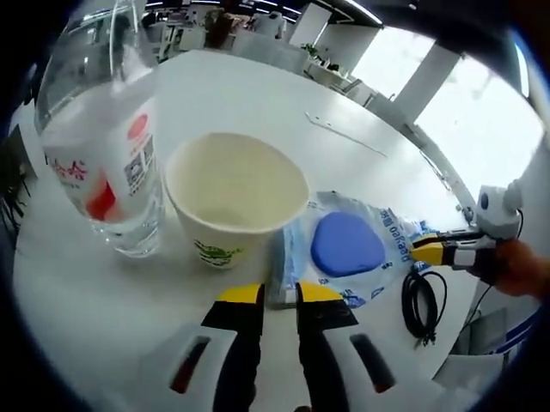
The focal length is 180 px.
A string stretched from the spot at <264, 62> to the spot at <354, 69> would measure 167 inches.
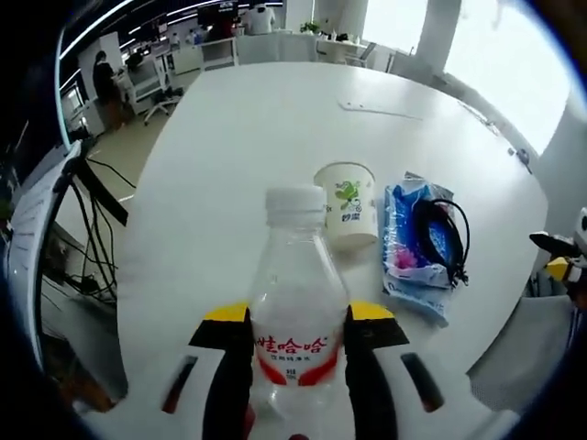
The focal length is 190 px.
A string stretched from the spot at <432, 152> to the spot at <154, 203> would measure 22 inches.
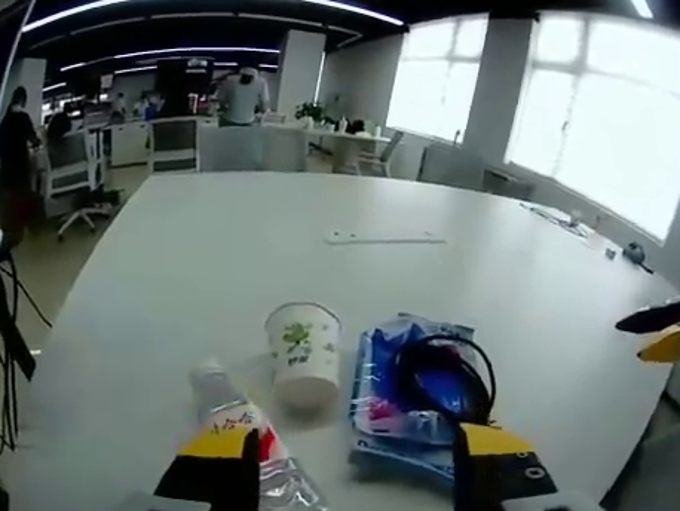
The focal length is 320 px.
A string stretched from the spot at <416, 55> to the spot at <483, 69> would measure 62 inches.
